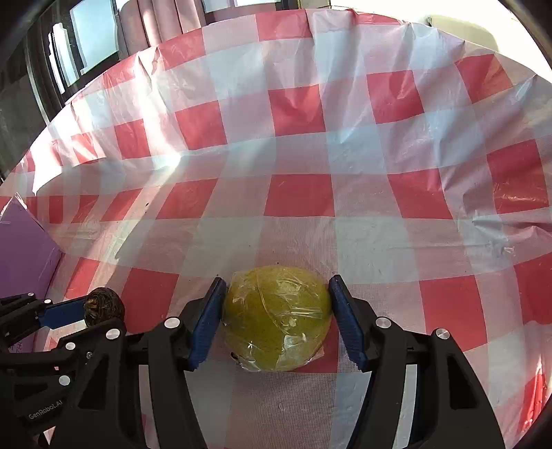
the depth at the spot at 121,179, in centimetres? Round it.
That's 25 cm.
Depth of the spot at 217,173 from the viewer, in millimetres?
Its depth is about 219 mm.
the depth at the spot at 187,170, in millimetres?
It's about 234 mm away.
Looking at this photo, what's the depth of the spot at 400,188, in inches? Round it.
About 7 in.
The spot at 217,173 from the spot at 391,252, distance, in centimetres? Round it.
Around 18 cm.
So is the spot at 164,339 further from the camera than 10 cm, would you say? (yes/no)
no
